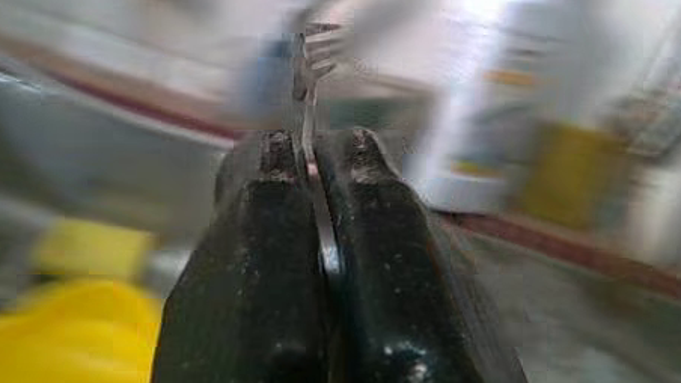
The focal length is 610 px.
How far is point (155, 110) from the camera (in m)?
0.578
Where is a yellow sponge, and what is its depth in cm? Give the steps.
Location: (74, 246)
Endpoints: (39, 245), (147, 252)
Span in the image = √((147 − 39)² + (252 − 245)²) = 108 px
True span ≈ 10.0 cm
Depth = focal length × true span ÷ span in the image = 610 × 10.0 ÷ 108 = 56.5 cm
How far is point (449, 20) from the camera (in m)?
0.562
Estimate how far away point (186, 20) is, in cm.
61.9
